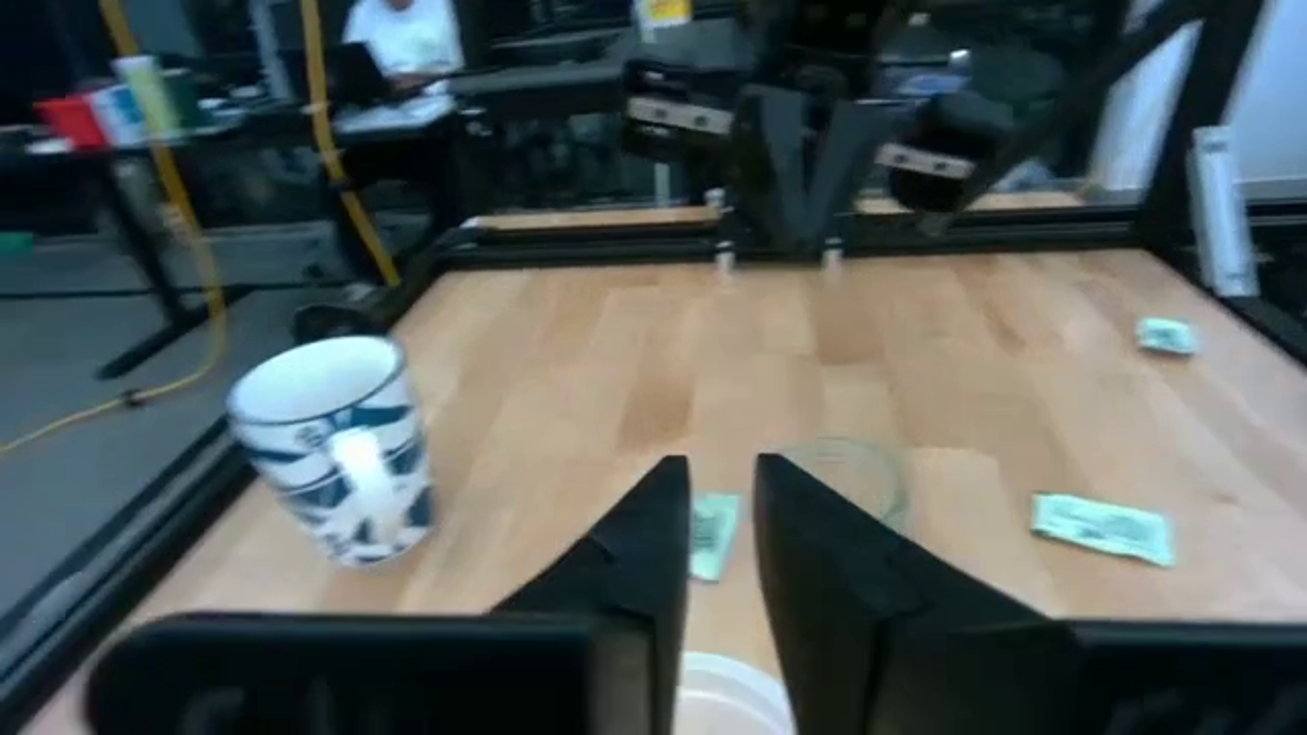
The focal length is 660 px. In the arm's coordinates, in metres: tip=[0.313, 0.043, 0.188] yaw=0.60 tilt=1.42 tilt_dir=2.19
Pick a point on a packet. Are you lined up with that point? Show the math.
Packet: pixel (715, 535)
Spot straight below the gripper: below the picture
Offset right in the picture ≈ 0.006 m
Offset up in the picture ≈ 0.191 m
Picture right, in the arm's axes = (cos(yaw), sin(yaw)) = (cos(0.60), sin(0.60)) = (0.825, 0.565)
Picture up, in the arm's axes = (-sin(yaw), cos(yaw)) = (-0.565, 0.825)
Move = offset right · picture right + offset up · picture up = 0.006 · (0.825, 0.565) + 0.191 · (-0.565, 0.825) = (-0.103, 0.161) m
New position = tip + move = (0.313, 0.043) + (-0.103, 0.161) = (0.210, 0.204) m
Distance to move = √((-0.103)² + 0.161²) = 0.191 m
Lined up (within 0.02 m)? 0.191 ≥ 0.02, so no
